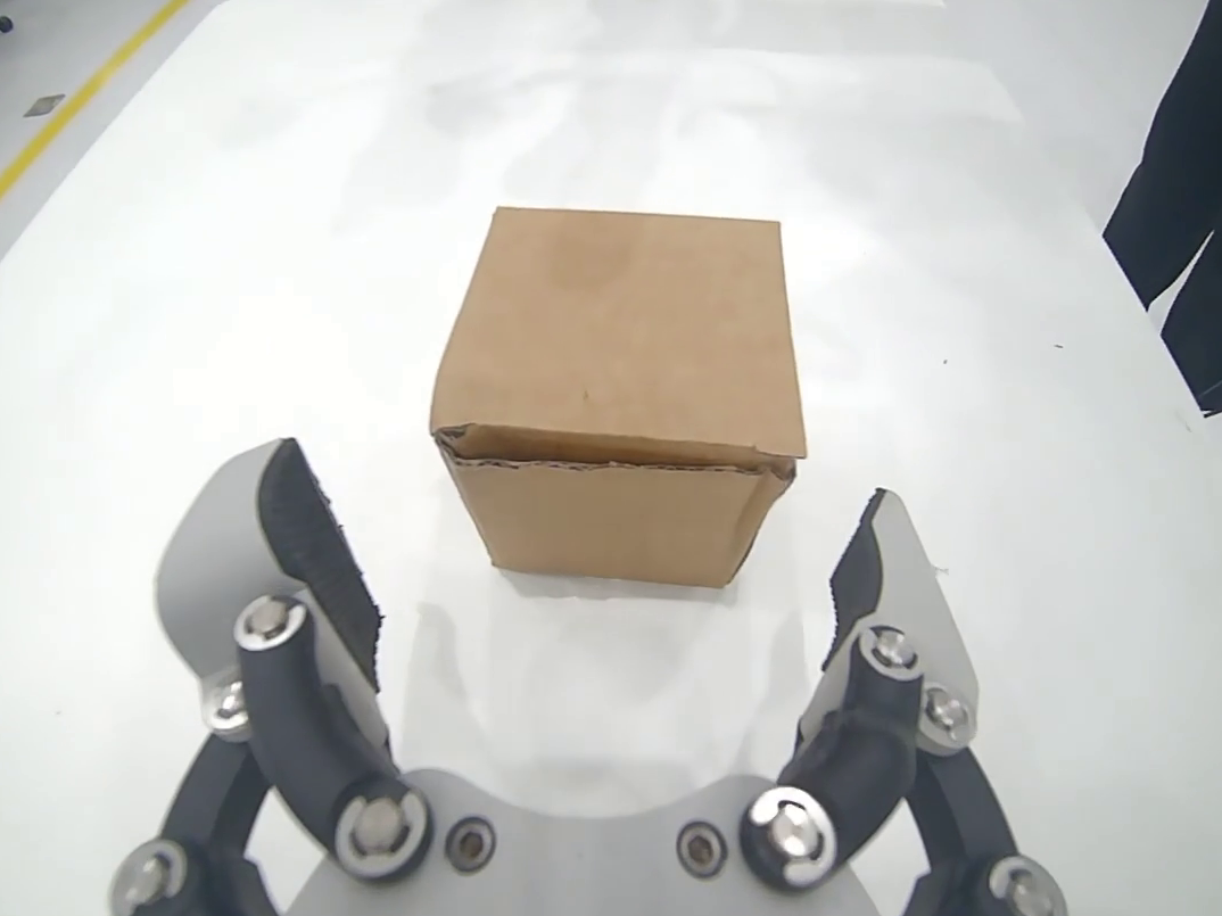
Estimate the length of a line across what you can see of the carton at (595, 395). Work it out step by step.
Actual span ~ 8.2 cm
Endpoints: (433, 386), (801, 408)
Span in pixels = sqrt((801 - 433)**2 + (408 - 386)**2) = 369 px
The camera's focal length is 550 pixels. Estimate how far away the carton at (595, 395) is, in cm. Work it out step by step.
Distance from the camera = focal length * actual span / span in pixels = 550 * 8.2 / 369 = 12.2 cm
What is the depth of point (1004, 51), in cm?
172.5
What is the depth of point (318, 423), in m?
0.225
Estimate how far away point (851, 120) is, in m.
0.311
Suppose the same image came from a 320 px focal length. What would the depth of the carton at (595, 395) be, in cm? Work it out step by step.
Distance from the camera = focal length * actual span / span in pixels = 320 * 8.2 / 369 = 7.1 cm
